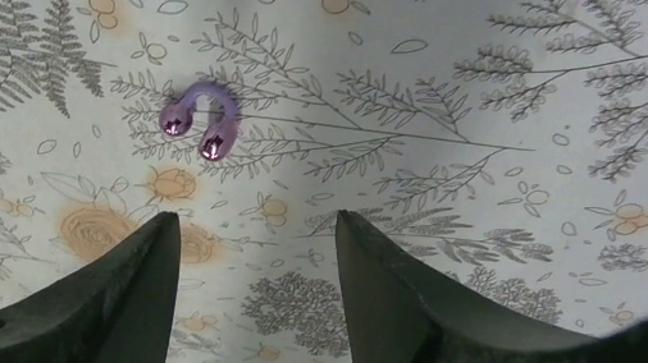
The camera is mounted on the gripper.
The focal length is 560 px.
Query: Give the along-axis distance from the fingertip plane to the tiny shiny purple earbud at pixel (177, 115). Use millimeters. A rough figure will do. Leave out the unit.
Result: 61
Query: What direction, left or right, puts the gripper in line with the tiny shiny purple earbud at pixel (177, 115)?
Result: left
